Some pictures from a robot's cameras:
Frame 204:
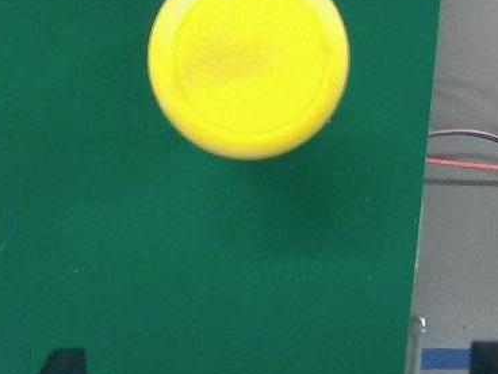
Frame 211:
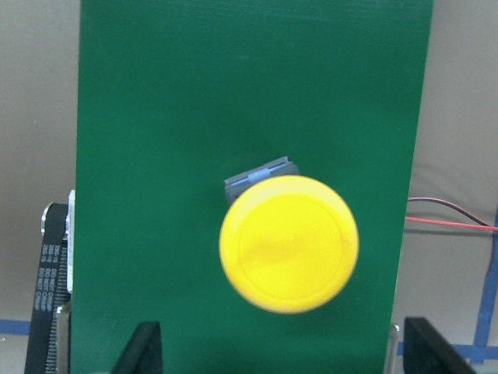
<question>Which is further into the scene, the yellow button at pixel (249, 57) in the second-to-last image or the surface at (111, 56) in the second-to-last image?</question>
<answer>surface at (111, 56) in the second-to-last image</answer>
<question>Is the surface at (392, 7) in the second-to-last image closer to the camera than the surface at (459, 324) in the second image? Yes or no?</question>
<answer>Yes</answer>
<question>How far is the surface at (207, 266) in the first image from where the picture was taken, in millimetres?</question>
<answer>200</answer>
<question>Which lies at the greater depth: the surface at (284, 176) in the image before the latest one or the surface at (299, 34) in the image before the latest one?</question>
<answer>surface at (284, 176) in the image before the latest one</answer>
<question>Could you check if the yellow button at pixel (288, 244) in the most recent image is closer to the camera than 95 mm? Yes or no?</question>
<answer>No</answer>
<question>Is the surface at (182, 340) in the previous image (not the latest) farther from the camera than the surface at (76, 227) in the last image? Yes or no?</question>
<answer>Yes</answer>
